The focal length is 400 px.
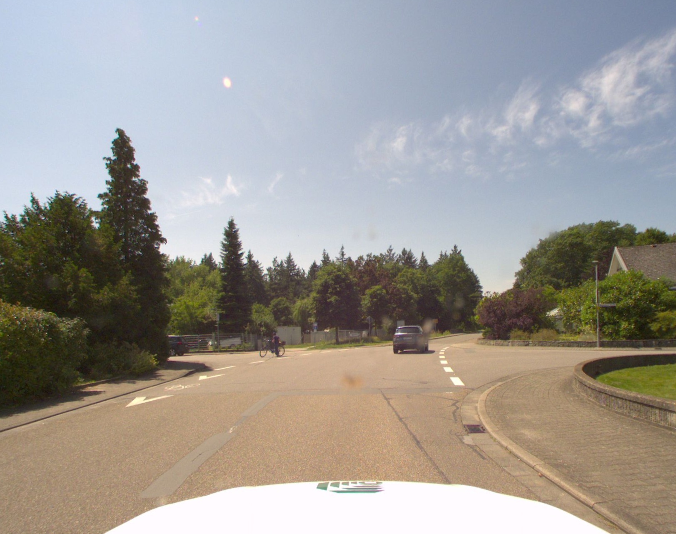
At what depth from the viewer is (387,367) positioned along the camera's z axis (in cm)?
1474

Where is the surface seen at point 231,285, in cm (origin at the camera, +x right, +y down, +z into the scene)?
(-1100, 204, 4214)

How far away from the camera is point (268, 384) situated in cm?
1149

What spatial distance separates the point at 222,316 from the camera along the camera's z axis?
42344 mm

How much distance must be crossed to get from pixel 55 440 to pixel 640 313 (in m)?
28.6

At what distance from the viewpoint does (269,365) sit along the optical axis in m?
17.3

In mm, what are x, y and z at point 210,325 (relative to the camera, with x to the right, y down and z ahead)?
(-13041, 5991, 40986)

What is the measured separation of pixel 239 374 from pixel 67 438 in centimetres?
880

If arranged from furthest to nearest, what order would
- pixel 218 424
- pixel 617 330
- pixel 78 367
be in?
pixel 617 330, pixel 78 367, pixel 218 424

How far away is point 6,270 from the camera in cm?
1546

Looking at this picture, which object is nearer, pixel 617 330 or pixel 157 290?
pixel 157 290

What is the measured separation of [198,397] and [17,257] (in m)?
10.1

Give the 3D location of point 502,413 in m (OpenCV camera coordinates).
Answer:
(2.86, 2.51, 6.70)

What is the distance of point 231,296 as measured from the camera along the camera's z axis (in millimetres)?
41235

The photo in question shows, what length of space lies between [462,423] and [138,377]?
12802 millimetres

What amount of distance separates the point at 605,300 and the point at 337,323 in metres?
26.4

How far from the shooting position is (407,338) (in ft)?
72.2

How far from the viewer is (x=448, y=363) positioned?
1561 centimetres

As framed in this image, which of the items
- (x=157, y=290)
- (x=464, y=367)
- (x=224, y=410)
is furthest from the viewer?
(x=157, y=290)

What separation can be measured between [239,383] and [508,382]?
761 cm

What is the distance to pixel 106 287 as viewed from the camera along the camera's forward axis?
1599cm

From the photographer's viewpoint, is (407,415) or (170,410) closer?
(407,415)

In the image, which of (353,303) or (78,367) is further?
(353,303)
